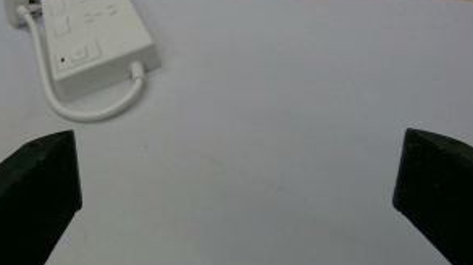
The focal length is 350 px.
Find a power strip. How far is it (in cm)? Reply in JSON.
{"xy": [96, 31], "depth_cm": 31.2}
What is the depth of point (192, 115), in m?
0.259
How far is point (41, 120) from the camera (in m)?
0.281
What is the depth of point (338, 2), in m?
0.332
